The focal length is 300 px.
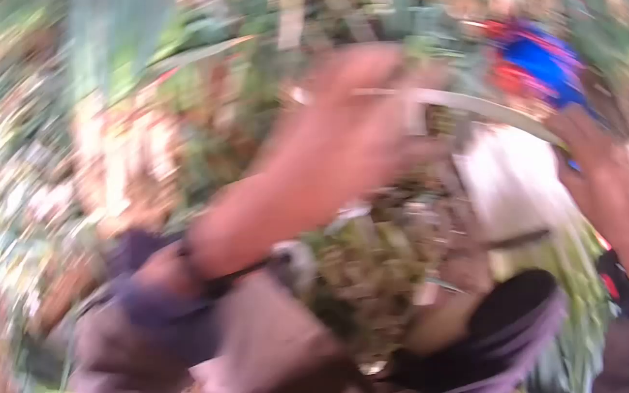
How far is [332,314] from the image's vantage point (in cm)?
57.4

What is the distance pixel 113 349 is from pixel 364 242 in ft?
1.686

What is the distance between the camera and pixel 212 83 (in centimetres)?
86.6

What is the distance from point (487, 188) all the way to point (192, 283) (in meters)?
0.670

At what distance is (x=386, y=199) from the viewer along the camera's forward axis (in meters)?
0.846

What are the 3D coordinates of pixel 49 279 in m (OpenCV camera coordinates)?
(-0.980, 0.289, 0.749)

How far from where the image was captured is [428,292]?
30.27 inches

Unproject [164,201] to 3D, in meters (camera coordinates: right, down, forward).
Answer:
(-0.431, 0.008, 0.788)

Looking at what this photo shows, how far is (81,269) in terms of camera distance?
2.575 feet

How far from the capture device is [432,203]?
852 mm

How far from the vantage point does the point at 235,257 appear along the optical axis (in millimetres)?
200

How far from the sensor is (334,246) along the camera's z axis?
2.007ft

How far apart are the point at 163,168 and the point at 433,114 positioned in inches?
34.72

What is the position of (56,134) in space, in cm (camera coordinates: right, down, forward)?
(-101.6, -28.8, 84.8)

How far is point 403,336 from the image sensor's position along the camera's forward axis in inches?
23.45

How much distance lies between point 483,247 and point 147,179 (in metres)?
0.895
